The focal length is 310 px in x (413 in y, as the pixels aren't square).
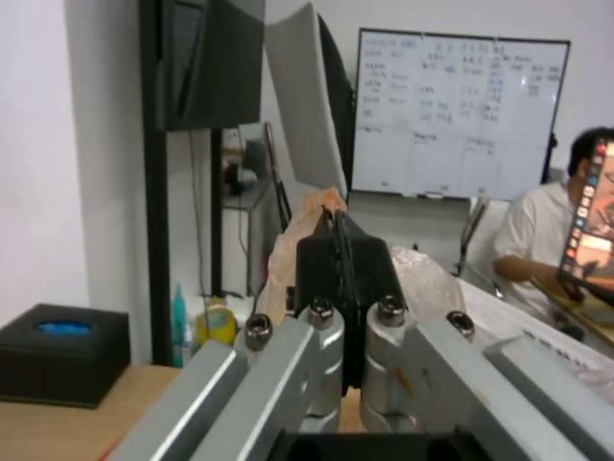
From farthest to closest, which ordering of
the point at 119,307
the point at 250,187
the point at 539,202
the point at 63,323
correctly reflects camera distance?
the point at 250,187 → the point at 539,202 → the point at 119,307 → the point at 63,323

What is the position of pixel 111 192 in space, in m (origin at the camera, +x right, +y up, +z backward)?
(-0.471, 0.068, -0.738)

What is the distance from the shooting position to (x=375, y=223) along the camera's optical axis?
9.018ft

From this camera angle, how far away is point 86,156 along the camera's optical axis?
65.3 cm

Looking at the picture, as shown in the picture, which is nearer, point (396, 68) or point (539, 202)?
point (539, 202)

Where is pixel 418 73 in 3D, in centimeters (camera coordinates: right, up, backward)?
(83.5, 89.6, -235.9)

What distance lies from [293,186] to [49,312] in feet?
7.138

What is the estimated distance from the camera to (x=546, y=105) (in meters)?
2.407

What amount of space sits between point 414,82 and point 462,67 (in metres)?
0.370

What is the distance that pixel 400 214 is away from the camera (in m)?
2.723

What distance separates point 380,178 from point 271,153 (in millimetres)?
916

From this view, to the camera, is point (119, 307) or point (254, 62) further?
point (254, 62)

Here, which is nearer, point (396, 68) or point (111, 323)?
point (111, 323)

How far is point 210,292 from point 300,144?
76.8 centimetres

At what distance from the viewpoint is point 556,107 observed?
2.408 meters

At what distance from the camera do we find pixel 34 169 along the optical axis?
63.1cm

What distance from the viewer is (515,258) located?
1449 millimetres

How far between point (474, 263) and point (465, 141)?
1.013 m

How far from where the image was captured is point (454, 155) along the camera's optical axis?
97.69 inches

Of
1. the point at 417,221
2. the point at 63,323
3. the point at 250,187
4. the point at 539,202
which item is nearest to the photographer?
the point at 63,323

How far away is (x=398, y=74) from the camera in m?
2.362

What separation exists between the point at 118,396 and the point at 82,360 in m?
0.095

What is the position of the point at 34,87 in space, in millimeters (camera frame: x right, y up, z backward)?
(-534, 209, -600)
